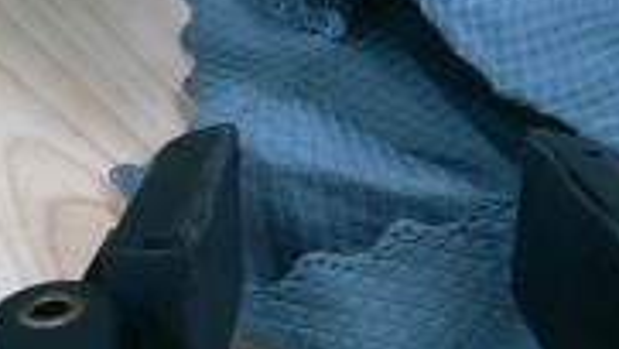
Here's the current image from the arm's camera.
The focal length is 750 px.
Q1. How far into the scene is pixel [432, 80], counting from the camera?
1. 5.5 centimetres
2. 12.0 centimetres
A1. 2.

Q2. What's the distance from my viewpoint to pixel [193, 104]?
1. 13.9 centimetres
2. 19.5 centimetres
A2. 1.

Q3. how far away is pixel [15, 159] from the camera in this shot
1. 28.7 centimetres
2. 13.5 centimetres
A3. 2.

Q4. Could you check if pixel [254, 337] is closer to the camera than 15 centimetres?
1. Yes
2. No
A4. 1.

